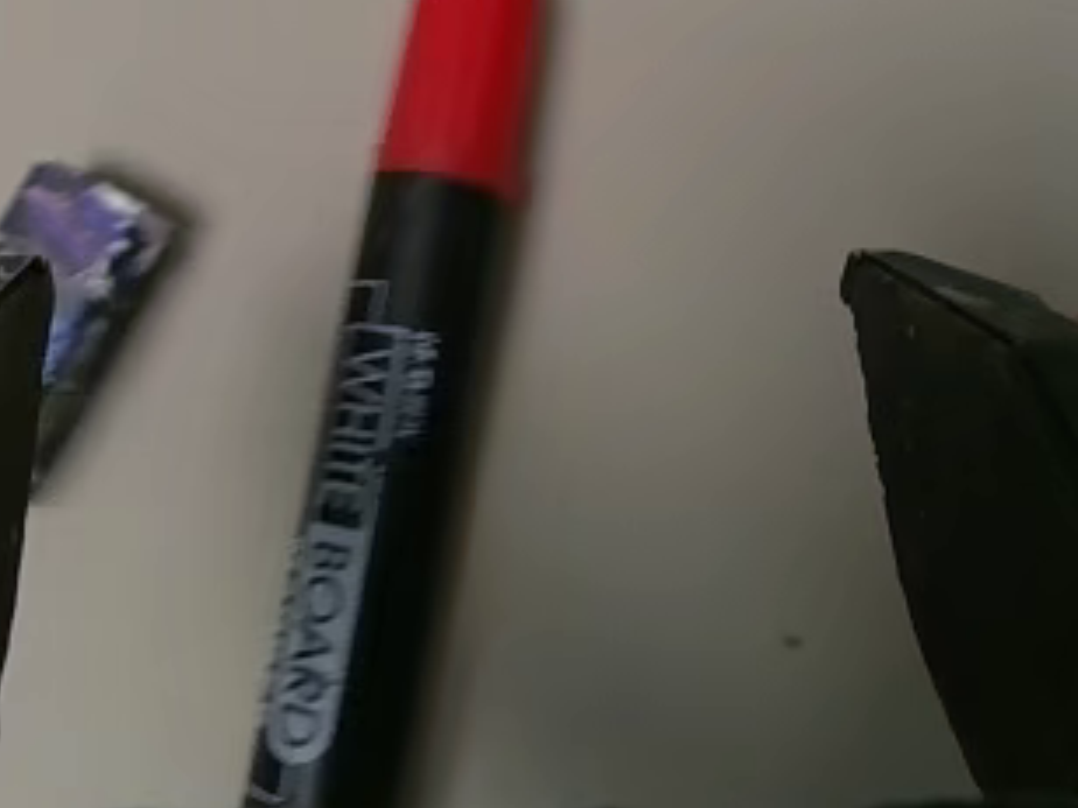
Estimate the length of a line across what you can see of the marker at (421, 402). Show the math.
Actual span: about 1.6 cm
Endpoints: (333, 384), (470, 412)
Apparent span = sqrt((470 - 333)^2 + (412 - 384)^2) = 140 px
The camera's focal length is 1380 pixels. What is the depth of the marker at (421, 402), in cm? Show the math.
Distance from the camera = focal length * actual span / apparent span = 1380 * 1.6 / 140 = 15.8 cm
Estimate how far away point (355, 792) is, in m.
0.151
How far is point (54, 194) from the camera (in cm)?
17.0
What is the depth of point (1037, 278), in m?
0.163
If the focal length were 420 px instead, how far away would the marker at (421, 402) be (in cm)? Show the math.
Distance from the camera = focal length * actual span / apparent span = 420 * 1.6 / 140 = 4.8 cm
